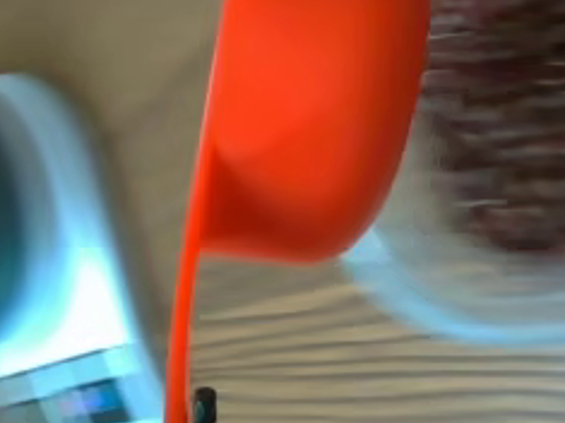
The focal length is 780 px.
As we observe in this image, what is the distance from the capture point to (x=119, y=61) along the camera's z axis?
0.368 metres

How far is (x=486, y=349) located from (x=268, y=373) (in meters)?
0.102

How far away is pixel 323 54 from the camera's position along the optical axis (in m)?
0.112

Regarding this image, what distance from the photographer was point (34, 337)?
1.319ft

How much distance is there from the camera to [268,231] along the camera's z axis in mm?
118

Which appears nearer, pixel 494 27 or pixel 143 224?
pixel 494 27

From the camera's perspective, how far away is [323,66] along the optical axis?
0.112m

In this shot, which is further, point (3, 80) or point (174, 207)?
point (3, 80)

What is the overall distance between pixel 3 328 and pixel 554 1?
0.286 metres

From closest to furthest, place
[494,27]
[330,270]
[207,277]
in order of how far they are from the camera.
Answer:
[494,27] < [330,270] < [207,277]

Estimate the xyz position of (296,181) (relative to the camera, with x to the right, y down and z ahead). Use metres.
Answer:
(0.002, -0.004, 0.114)

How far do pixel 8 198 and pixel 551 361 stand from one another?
0.769ft

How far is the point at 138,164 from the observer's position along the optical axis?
0.369 meters

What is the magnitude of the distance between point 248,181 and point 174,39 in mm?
244

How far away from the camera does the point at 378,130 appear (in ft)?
0.382

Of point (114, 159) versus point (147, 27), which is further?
point (114, 159)

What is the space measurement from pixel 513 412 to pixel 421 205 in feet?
0.288

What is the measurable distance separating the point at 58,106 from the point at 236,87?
29.6 centimetres

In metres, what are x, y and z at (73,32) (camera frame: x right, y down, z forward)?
(-0.107, -0.091, 0.388)

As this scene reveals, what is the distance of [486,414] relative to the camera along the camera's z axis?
27.1 cm

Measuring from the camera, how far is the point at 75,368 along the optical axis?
39.1cm

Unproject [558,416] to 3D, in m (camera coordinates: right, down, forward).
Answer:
(0.085, 0.064, 0.255)

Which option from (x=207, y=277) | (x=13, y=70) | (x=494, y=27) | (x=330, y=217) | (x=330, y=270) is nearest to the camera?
(x=330, y=217)
